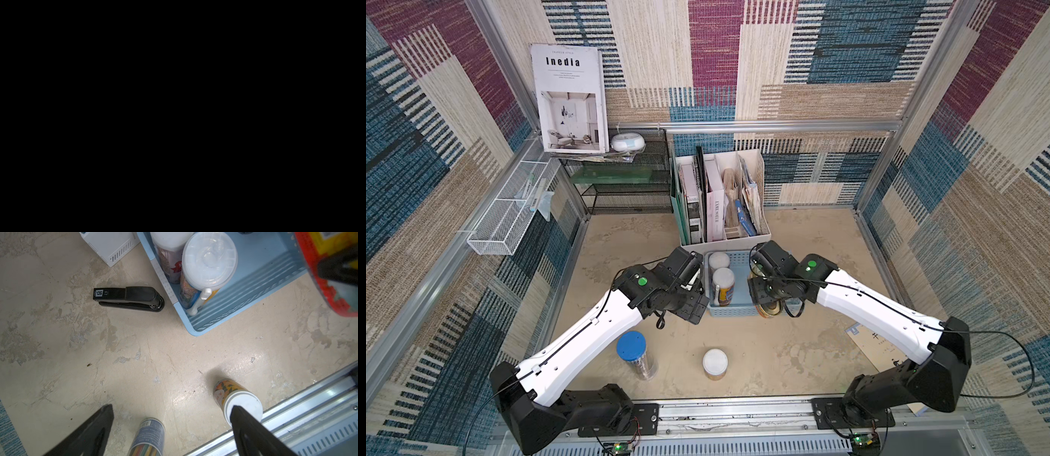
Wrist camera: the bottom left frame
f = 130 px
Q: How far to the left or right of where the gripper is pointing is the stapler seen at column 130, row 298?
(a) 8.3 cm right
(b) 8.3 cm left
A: (b)
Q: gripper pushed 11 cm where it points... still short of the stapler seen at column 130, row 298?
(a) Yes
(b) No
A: (a)
